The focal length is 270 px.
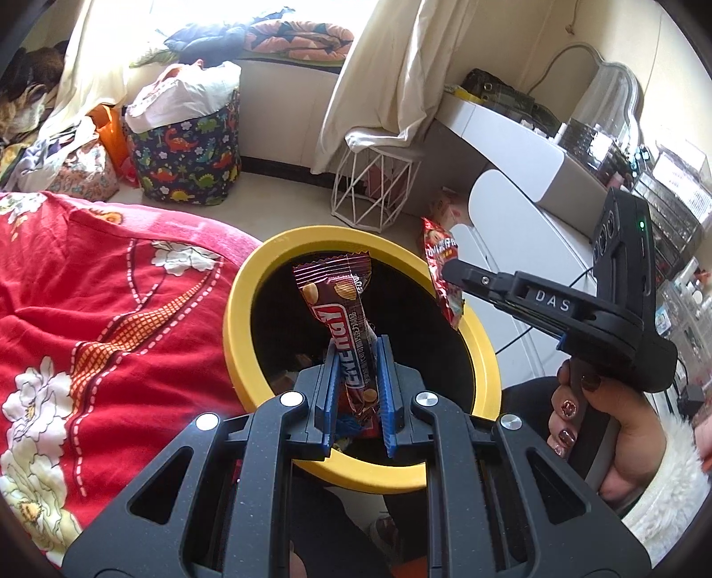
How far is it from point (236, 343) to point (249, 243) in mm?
222

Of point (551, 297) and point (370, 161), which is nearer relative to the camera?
point (551, 297)

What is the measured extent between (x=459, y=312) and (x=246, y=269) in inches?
6.60

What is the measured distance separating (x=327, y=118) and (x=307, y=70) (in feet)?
1.048

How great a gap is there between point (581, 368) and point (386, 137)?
3.502ft

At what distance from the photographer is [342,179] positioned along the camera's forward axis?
1368mm

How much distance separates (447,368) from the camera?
30.5 centimetres

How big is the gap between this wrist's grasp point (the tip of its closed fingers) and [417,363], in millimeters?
238

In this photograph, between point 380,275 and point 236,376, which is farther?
point 380,275

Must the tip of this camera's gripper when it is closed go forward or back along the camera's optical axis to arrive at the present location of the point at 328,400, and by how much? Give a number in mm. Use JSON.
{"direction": "back", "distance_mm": 49}

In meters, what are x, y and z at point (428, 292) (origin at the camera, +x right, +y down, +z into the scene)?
(0.090, 0.012, 0.331)

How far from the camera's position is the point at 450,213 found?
1.051m

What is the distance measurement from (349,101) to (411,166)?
0.397m

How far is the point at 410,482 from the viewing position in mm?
137

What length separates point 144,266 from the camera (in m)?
0.224

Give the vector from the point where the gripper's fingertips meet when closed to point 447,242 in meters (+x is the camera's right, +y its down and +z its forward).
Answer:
(0.075, -0.068, 0.084)

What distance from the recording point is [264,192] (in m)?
1.281

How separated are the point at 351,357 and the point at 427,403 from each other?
0.041 m

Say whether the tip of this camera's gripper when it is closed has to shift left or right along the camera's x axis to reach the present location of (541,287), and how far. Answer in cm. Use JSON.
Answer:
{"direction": "right", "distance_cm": 9.6}

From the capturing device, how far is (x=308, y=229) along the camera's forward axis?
0.280 metres

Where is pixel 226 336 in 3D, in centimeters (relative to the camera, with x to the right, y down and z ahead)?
(-8.5, 3.5, 16.4)

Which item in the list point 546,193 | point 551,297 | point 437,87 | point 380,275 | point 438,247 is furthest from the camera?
point 437,87

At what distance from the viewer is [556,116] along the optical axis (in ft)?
2.966

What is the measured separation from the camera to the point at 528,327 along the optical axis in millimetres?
460

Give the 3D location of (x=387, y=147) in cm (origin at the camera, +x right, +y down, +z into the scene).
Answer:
(13.0, -54.2, 99.9)

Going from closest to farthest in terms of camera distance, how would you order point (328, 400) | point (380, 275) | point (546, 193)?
point (328, 400), point (380, 275), point (546, 193)

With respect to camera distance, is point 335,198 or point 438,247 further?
point 335,198
